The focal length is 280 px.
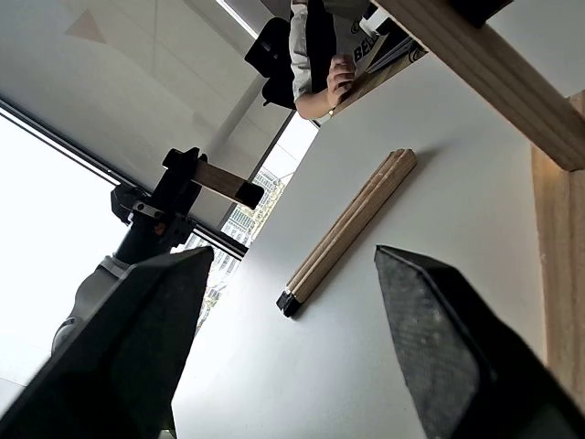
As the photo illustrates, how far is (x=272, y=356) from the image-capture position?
0.324 metres

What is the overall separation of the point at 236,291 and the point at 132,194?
29.3 centimetres

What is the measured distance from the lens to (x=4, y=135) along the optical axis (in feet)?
3.724

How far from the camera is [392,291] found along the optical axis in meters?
0.088

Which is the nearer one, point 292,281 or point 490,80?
point 490,80

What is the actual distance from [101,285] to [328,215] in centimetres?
29.0

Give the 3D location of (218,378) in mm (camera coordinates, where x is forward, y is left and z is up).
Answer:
(398, 105, -204)

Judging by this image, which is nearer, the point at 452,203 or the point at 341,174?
the point at 452,203

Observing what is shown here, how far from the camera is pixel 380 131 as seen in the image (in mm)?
430

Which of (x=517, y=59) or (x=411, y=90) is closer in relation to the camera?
(x=517, y=59)

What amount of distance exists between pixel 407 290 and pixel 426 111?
0.359m

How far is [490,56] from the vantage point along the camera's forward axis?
13.9cm

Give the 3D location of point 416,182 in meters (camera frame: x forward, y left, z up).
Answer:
(0.294, -0.131, 0.056)

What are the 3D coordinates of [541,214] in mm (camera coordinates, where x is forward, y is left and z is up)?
(156, -141, 12)

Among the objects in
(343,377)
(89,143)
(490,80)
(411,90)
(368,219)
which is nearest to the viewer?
(490,80)

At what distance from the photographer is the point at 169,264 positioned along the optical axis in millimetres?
73

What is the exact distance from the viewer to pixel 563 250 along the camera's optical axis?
0.457ft

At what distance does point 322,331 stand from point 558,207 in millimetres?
206

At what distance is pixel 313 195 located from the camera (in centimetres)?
50.9

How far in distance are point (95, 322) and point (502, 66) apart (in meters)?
0.197

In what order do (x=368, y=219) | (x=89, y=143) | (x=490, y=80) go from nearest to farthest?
(x=490, y=80) < (x=368, y=219) < (x=89, y=143)

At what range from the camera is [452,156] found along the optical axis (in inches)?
10.70

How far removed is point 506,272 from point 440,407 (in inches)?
5.90
